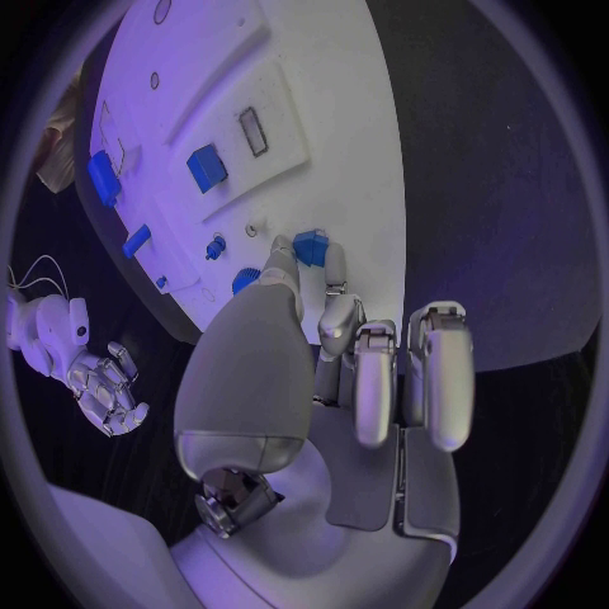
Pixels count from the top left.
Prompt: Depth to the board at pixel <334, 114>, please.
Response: 7.5 cm

